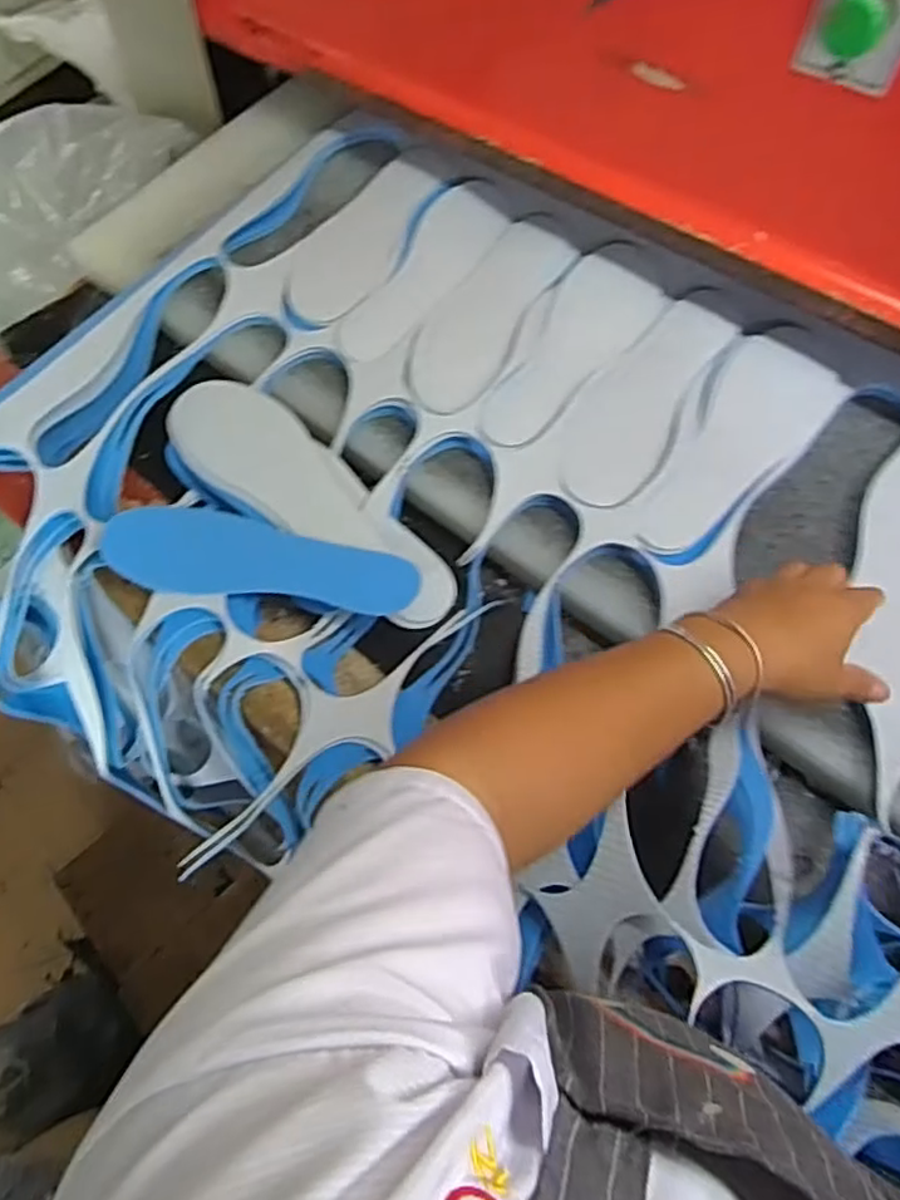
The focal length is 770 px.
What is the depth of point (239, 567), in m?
0.608
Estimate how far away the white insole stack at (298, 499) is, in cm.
64.8
